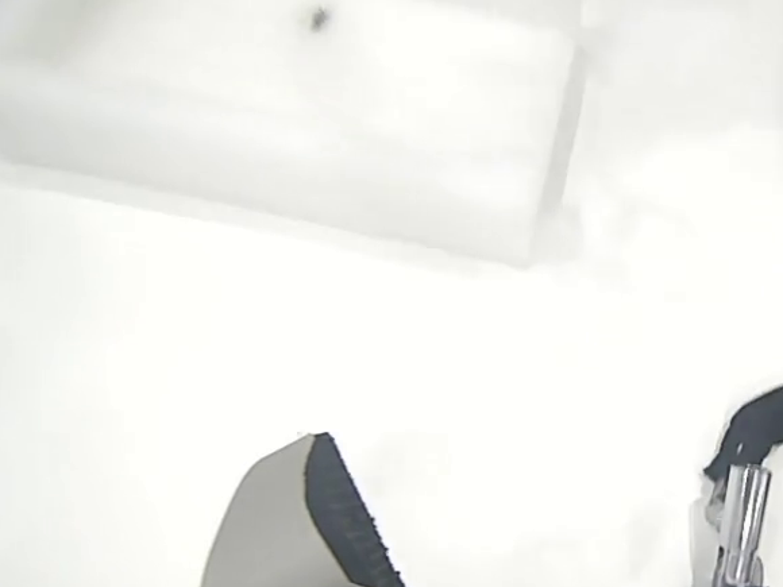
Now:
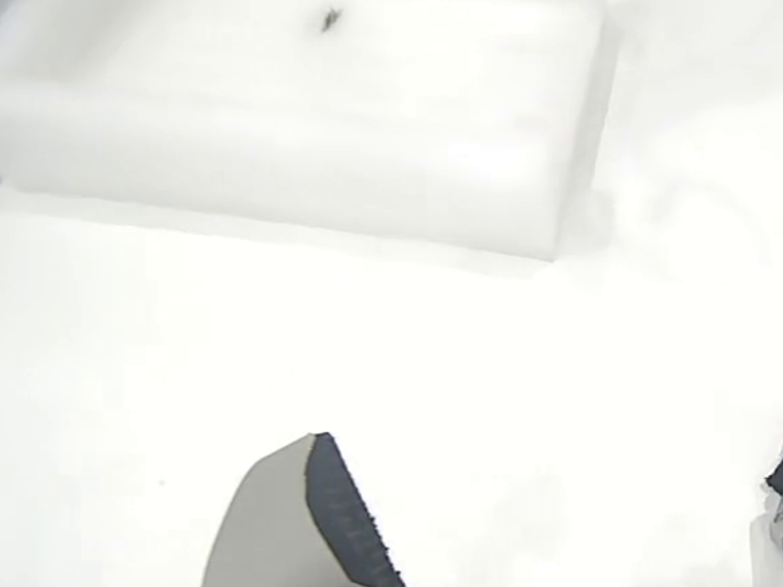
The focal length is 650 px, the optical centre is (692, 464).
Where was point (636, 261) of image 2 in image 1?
[599, 274]
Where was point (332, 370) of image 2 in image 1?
[329, 357]
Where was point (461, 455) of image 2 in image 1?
[447, 438]
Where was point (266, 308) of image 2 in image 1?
[264, 295]
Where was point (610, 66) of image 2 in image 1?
[579, 88]
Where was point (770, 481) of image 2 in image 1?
[706, 471]
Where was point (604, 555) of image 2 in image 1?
[569, 527]
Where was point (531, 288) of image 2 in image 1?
[507, 292]
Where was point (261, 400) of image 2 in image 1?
[263, 381]
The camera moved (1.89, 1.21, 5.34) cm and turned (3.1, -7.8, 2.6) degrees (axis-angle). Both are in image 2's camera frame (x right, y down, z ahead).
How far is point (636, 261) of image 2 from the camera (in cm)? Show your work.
Match in image 1: (599, 274)
Lens distortion: small
Without the rotation = (599, 274) rotated by (-3.1, 7.8, -2.6) degrees = (681, 316)
Disparity in y = 316 - 261 = 55 px
Pixels from centre = 316 - 464 = -148 px
Depth = (focal length · move down - pixels from centre · move ahead) / disparity = (650 · 1.21 - (-148) · 5.34) / 55 = (786.5 - (-790.32)) / 55 = 1576.82 / 55 = 28.7 cm
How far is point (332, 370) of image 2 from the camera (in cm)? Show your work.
Match in image 1: (329, 357)
Lens distortion: small
Without the rotation = (329, 357) rotated by (-3.1, 7.8, -2.6) degrees = (436, 412)
Disparity in x = 436 - 332 = 104 px
Pixels from centre = 436 - 692 = -256 px
Depth = (focal length · move right - pixels from centre · move ahead) / disparity = (650 · 1.89 - (-256) · 5.34) / 104 = (1228.5 - (-1367.04)) / 104 = 2595.54 / 104 = 25.0 cm
